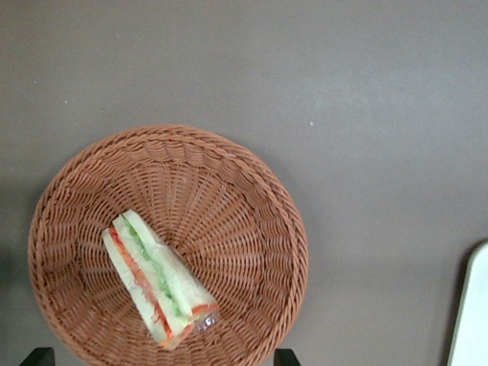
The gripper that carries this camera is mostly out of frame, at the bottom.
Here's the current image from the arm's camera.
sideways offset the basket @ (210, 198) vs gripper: Right 3.0 centimeters.
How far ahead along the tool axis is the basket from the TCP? 25.2 centimeters.
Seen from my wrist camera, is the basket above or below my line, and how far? Up 5.1 centimeters.
